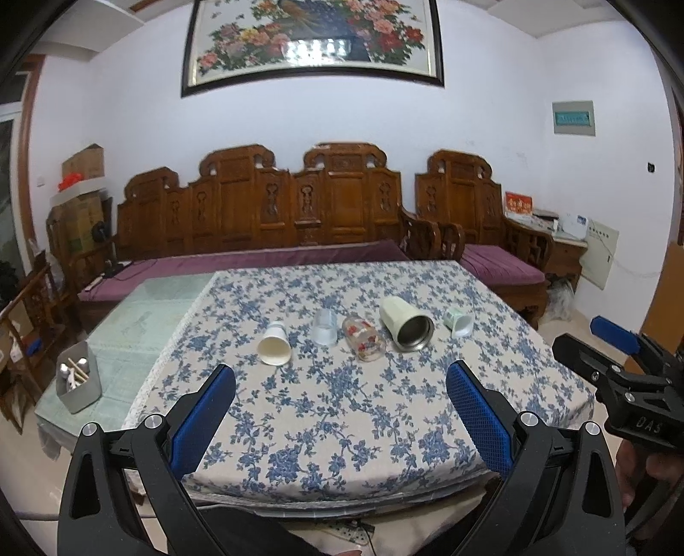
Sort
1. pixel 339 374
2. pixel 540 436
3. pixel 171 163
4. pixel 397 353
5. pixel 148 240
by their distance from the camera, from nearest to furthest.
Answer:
pixel 540 436
pixel 339 374
pixel 397 353
pixel 171 163
pixel 148 240

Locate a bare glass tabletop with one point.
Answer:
(141, 312)

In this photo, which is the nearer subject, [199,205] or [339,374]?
[339,374]

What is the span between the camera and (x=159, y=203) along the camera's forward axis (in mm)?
1452

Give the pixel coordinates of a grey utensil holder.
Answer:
[79, 383]

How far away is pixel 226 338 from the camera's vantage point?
0.59 m

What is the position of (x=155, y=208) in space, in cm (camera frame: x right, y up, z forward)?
(-131.9, 58.5, 145.4)

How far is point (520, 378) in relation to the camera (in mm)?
444

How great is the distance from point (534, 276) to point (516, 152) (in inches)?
43.04

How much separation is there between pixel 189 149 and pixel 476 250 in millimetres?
2020

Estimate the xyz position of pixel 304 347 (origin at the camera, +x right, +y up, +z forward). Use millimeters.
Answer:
(-83, -126, 574)

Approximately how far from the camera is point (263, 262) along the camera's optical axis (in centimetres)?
136.0

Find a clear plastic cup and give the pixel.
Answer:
[325,327]

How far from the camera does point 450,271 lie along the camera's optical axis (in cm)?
95.9

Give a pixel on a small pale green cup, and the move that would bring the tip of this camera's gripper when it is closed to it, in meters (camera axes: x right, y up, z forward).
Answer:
(458,322), offset (0.279, -0.040, 0.448)

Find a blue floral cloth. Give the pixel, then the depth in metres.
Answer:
(342, 411), 0.416 metres

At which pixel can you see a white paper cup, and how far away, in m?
(275,345), 0.504 m

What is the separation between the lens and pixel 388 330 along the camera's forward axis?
0.62m

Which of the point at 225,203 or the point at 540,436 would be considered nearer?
the point at 540,436

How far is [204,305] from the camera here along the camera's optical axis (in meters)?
0.73

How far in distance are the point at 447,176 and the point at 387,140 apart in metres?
0.47

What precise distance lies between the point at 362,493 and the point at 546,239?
5.258ft

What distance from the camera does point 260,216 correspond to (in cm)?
154.6
